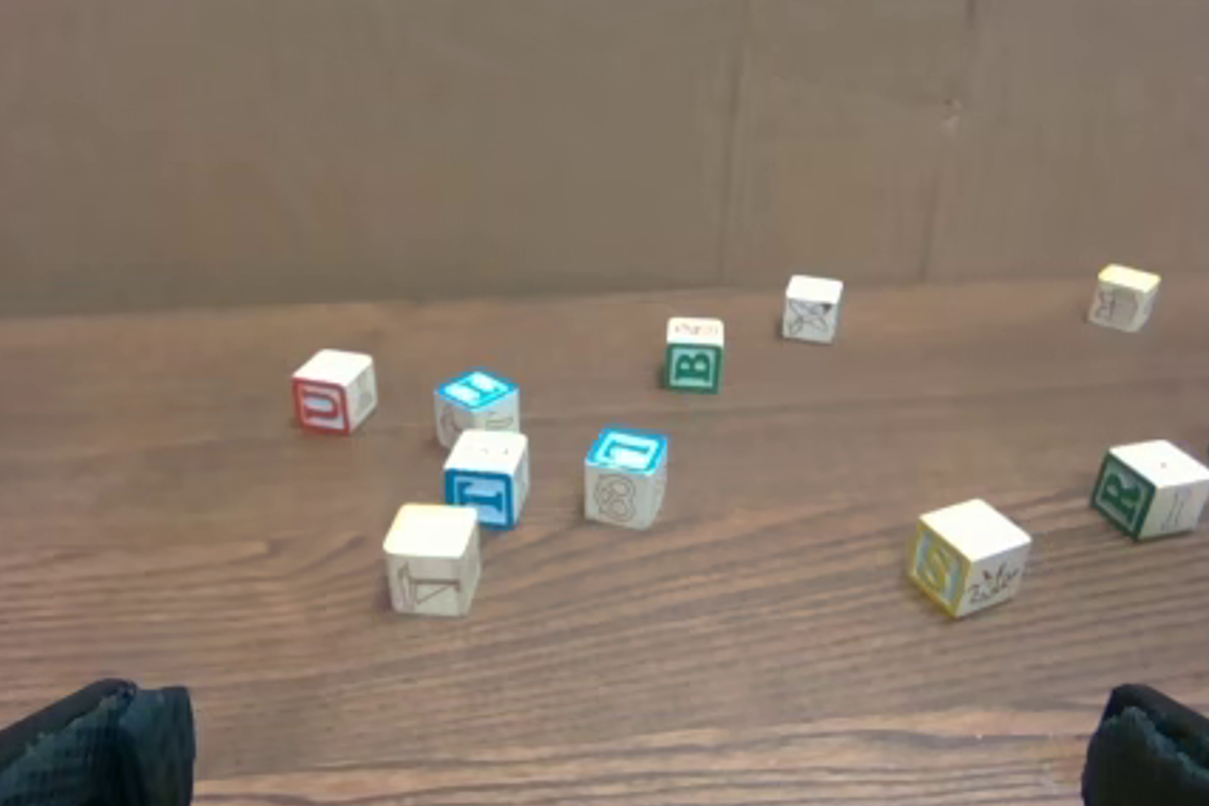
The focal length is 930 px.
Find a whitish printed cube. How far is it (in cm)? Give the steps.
Pixel: (969, 557)
Edge pixels: (924, 517), (1011, 595)
Size in the image = sqrt((1011 - 924)^2 + (595 - 517)^2) = 117 px
Real size ≈ 4.5 cm
Depth = focal length * real size / size in the image = 930 * 4.5 / 117 = 35.8 cm
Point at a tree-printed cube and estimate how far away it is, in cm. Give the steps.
Pixel: (1150, 492)
Edge pixels: (1129, 534), (1172, 448)
Size in the image = sqrt((1172 - 1129)^2 + (534 - 448)^2) = 96 px
Real size ≈ 4.2 cm
Depth = focal length * real size / size in the image = 930 * 4.2 / 96 = 40.7 cm
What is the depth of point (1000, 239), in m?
0.654
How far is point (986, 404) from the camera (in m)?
0.501
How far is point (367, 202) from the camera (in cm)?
60.8
